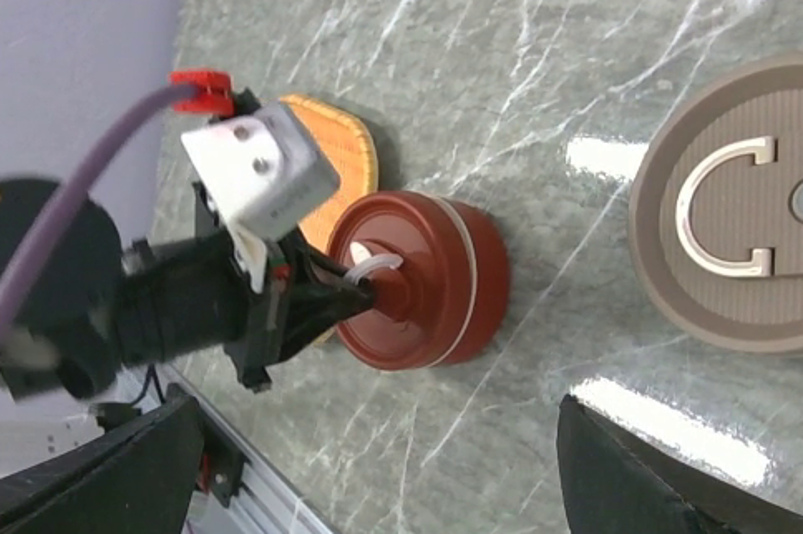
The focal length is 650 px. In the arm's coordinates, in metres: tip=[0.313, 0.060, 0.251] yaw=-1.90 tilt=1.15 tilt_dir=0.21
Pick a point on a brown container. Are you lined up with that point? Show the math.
Brown container: pixel (443, 302)
Spot straight below the gripper: (777, 381)
Gap right in the image: about -0.156 m
Gap up in the image: about 0.042 m
Image right, in the arm's axes = (cos(yaw), sin(yaw)) = (cos(-1.90), sin(-1.90)) = (-0.323, -0.946)
Image up, in the arm's axes = (-sin(yaw), cos(yaw)) = (0.946, -0.323)
Move = gap right * image right + gap up * image up = -0.156 * (-0.323, -0.946) + 0.042 * (0.946, -0.323) = (0.090, 0.134) m
Goal = tip + move = (0.313, 0.060) + (0.090, 0.134) = (0.403, 0.194) m
Distance to move = sqrt(0.090^2 + 0.134^2) = 0.161 m
Lined up (within 0.02 m)? 0.161 >= 0.02, so no
